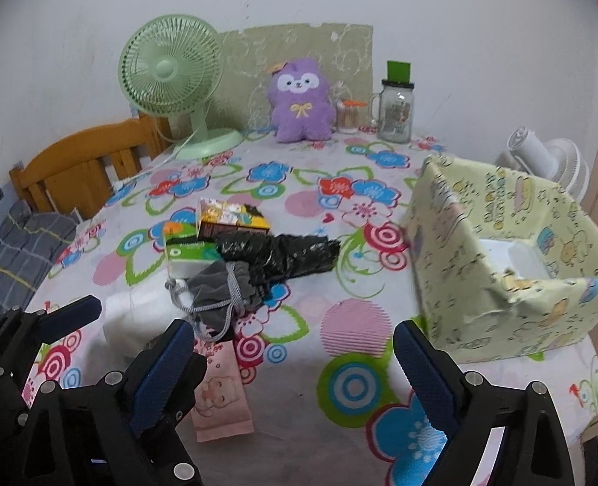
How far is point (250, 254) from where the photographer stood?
219mm

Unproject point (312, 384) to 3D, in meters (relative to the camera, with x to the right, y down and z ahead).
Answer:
(0.010, 0.099, 0.166)

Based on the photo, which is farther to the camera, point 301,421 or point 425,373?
point 301,421

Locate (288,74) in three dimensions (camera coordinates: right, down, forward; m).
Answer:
(-0.021, -0.386, 0.511)

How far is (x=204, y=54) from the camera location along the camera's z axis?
36.4 centimetres

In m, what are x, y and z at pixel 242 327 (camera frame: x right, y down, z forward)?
(-0.046, 0.070, 0.205)

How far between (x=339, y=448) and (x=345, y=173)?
0.373 meters

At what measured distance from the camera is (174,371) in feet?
0.279

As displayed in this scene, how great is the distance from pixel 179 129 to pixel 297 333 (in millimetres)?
701

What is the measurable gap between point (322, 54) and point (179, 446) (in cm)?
72.1

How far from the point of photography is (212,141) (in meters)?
0.542

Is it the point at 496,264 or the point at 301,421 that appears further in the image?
the point at 496,264

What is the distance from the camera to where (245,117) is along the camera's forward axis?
64.3 centimetres

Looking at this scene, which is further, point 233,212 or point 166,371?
point 233,212

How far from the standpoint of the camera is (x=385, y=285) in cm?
23.1

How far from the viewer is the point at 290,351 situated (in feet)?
0.615

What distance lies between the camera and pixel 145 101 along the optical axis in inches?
15.61

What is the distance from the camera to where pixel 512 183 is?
202 millimetres

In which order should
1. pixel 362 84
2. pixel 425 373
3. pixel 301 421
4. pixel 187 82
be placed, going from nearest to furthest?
pixel 425 373 → pixel 301 421 → pixel 187 82 → pixel 362 84

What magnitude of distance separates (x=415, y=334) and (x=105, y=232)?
0.425 metres

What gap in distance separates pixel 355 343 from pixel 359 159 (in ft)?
1.172

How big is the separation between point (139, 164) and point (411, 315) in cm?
84.3

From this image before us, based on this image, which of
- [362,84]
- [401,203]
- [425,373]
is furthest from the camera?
[362,84]
